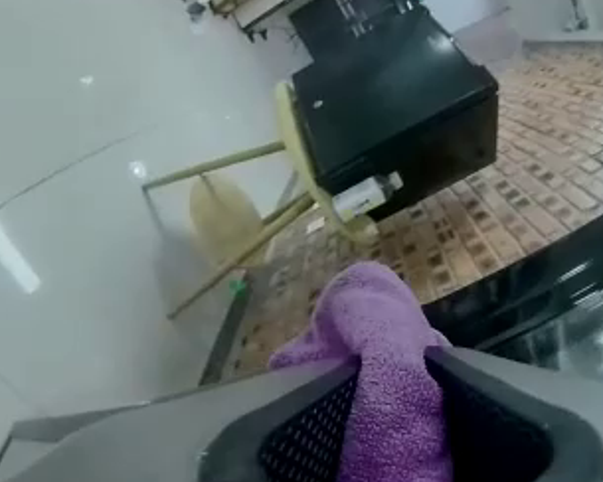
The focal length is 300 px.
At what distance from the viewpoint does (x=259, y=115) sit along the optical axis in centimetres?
249.0

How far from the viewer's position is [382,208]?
90.7cm

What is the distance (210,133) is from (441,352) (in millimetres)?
1894

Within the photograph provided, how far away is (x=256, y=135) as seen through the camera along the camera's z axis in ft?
7.446

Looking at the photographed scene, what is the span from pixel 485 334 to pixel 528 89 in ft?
5.549

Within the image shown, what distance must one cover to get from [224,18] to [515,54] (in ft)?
9.198

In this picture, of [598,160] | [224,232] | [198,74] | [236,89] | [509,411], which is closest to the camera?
[509,411]

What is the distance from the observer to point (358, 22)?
10.210ft

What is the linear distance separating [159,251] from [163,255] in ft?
0.068

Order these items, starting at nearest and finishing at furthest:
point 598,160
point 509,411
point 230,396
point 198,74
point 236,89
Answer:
1. point 509,411
2. point 230,396
3. point 598,160
4. point 198,74
5. point 236,89

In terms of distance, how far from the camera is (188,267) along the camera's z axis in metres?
1.228

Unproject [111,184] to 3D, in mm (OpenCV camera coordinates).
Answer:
(-701, -183, 1059)

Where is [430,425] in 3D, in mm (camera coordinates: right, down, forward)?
(39, 64, 88)

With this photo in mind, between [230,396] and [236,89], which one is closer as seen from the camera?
[230,396]

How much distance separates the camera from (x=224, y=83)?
2.138 m

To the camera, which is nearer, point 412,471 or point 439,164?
point 412,471

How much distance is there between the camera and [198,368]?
105.4 centimetres

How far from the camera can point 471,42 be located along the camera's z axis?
2.527m

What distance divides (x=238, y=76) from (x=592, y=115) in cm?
255.9

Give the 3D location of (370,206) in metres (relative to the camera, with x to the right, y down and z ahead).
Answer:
(0.165, -0.083, 0.706)

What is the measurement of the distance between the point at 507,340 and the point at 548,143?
1.066 m

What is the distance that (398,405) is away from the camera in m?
0.091
